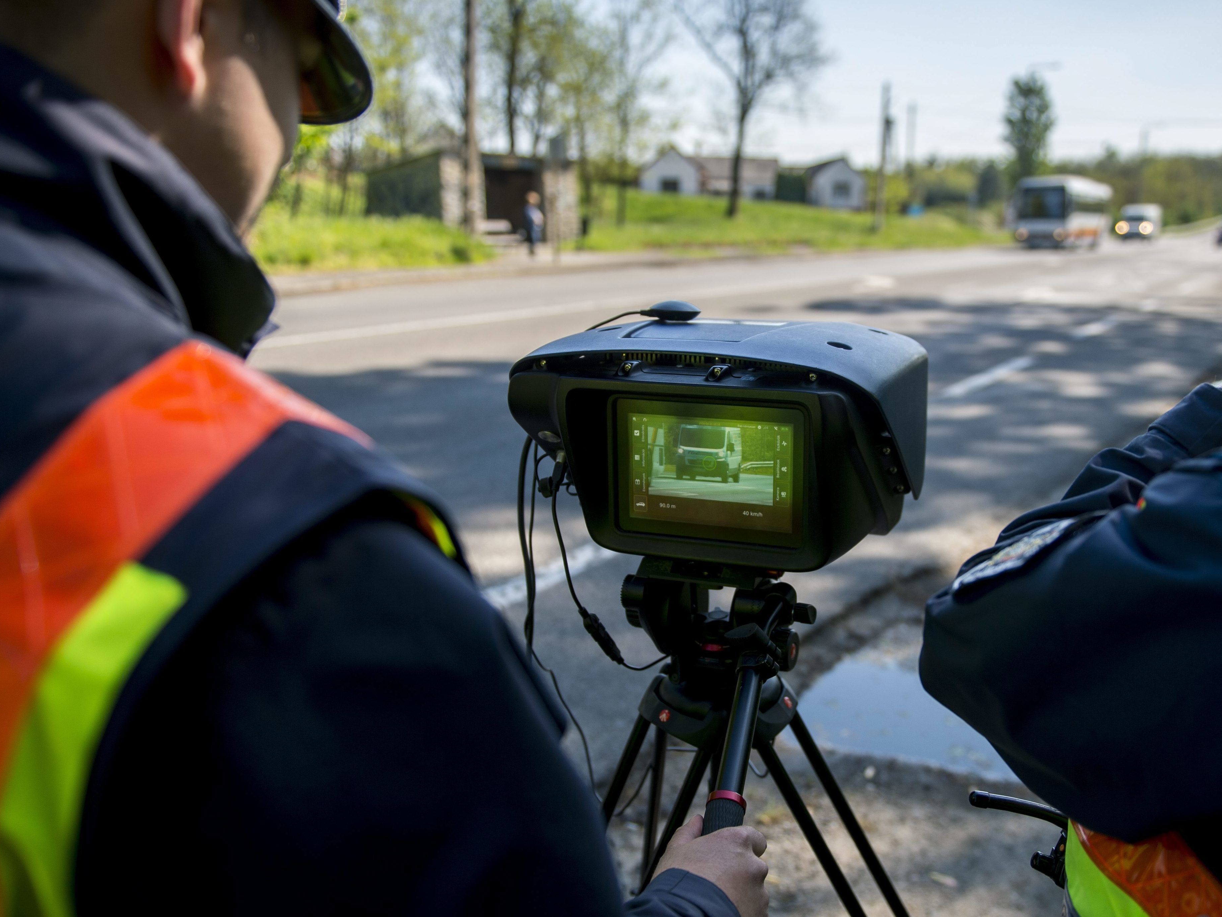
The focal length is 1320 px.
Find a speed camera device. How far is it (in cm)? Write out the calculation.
Pixel: (723, 516)
Edge pixels: (718, 322), (733, 823)
Size in pixels = √((733 - 718)² + (823 - 322)²) = 501 px
True size ≈ 43.5 cm
Distance from the camera = focal length · true size / size in pixels = 1320 · 43.5 / 501 = 114.6 cm
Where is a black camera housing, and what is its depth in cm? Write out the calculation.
Pixel: (736, 379)
Edge pixels: (512, 408), (925, 443)
Size in pixels = √((925 - 512)² + (443 - 408)²) = 414 px
True size ≈ 35.4 cm
Distance from the camera = focal length · true size / size in pixels = 1320 · 35.4 / 414 = 112.9 cm
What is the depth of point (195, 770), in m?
0.810
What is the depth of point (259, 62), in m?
0.907
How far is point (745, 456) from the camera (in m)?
1.136
